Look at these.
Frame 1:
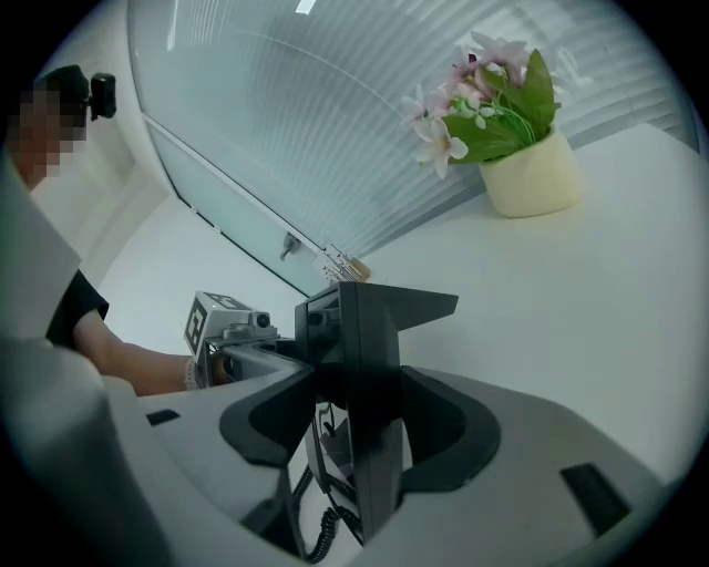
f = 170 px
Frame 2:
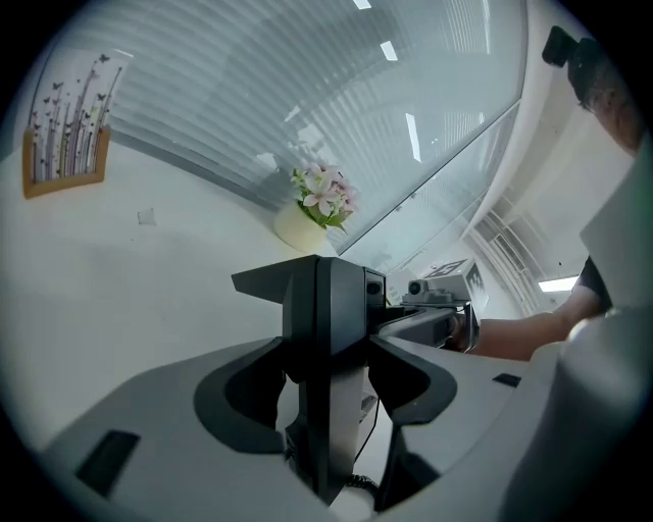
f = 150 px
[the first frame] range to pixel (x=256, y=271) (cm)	135.9
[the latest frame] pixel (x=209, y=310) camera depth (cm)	12.6
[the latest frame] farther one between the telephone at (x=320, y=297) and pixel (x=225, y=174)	pixel (x=225, y=174)
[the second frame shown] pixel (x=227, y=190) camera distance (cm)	28.2
